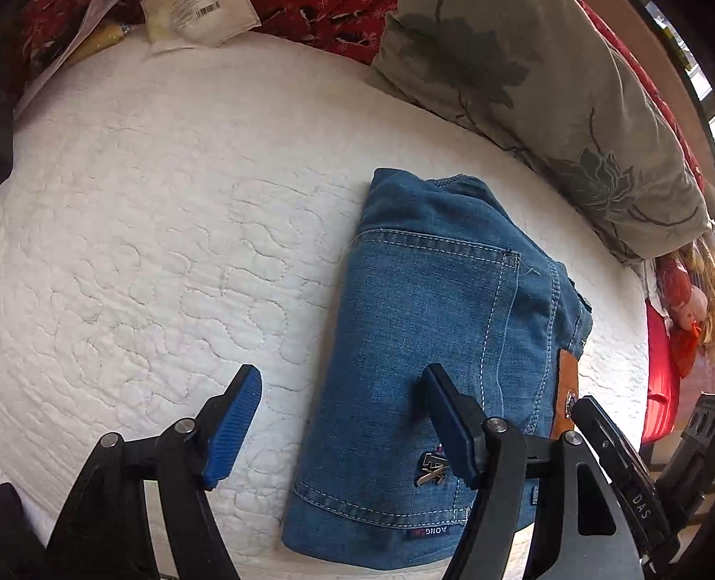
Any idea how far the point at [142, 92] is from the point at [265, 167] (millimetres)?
Around 186 mm
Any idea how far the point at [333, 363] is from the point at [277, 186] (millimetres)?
Around 123 mm
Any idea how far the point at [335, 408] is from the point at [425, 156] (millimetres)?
Around 226 mm
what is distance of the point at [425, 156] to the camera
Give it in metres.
Around 0.239 m
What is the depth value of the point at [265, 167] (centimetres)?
Around 18.0 cm
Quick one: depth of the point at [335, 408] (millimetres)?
Around 118 mm
